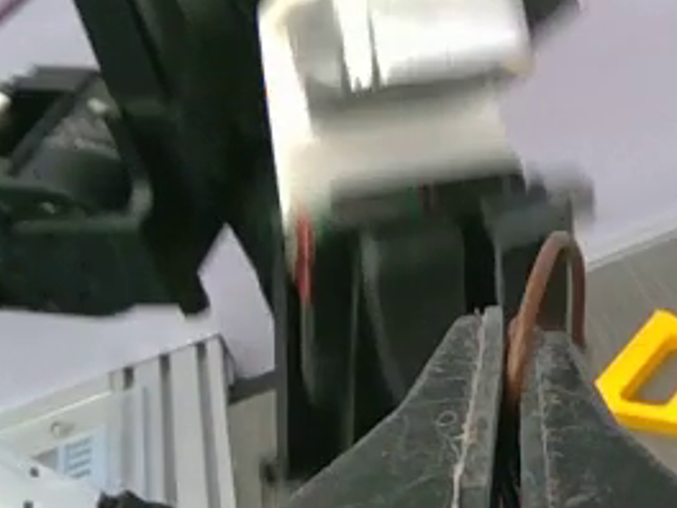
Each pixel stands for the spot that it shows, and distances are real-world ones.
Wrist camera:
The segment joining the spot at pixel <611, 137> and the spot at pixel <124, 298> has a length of 56.9 centimetres.
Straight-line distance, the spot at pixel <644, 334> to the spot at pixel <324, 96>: 54.7 centimetres.
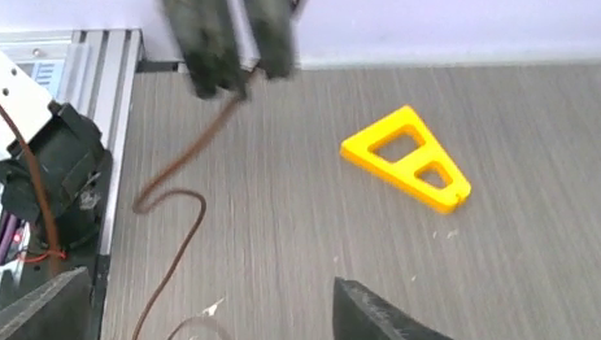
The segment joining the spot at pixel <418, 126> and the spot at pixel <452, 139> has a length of 4.2 centimetres.
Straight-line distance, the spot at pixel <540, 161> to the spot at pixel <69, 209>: 48.5 centimetres.
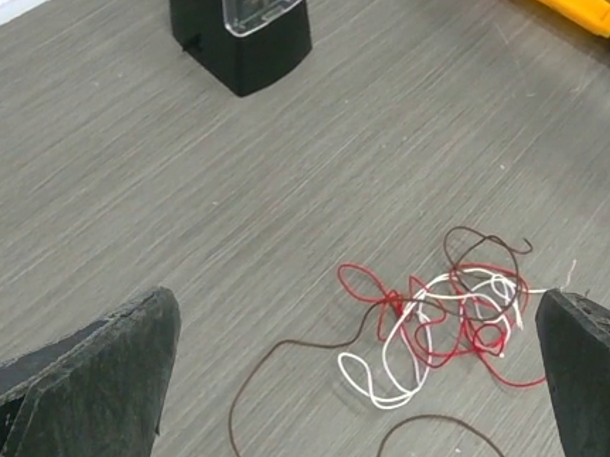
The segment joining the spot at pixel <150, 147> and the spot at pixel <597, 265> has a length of 38.8 centimetres.
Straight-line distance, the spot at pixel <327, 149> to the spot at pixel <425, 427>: 24.4 centimetres.
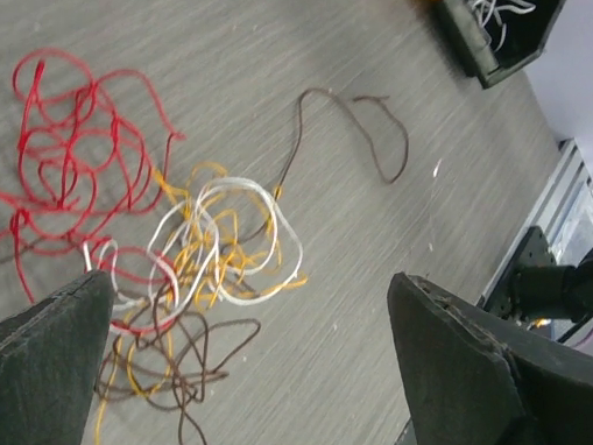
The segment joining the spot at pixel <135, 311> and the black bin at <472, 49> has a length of 47.0 centimetres.
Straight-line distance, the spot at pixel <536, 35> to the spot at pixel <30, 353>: 67.4 centimetres.
